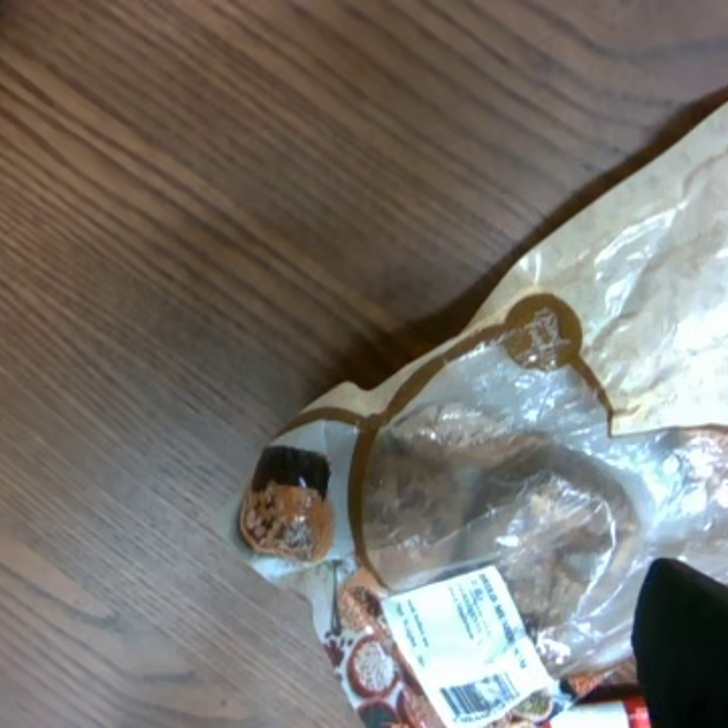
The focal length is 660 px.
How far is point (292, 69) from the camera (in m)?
0.208
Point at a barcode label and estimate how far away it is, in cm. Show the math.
Pixel: (456, 623)
Opposite edges: (414, 672), (520, 620)
Size in the image = √((520 − 414)² + (672 − 620)²) = 118 px
Physical size ≈ 3.8 cm
Distance = focal length × physical size / size in the image = 660 × 3.8 / 118 = 21.3 cm
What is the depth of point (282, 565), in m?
0.211
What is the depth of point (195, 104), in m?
0.216
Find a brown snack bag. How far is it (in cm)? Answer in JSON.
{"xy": [662, 411], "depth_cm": 18.4}
